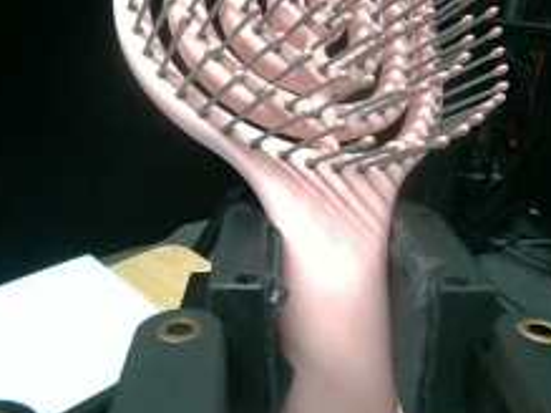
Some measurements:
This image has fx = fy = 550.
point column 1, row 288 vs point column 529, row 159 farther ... Point column 529, row 159.
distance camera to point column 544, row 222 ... 191.5 cm.
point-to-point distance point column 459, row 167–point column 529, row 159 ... 37.2 cm.
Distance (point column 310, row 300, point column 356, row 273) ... 0.9 cm.
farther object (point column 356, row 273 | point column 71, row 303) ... Point column 71, row 303.
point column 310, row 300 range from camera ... 8.9 cm.
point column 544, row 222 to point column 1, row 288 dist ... 187.1 cm.
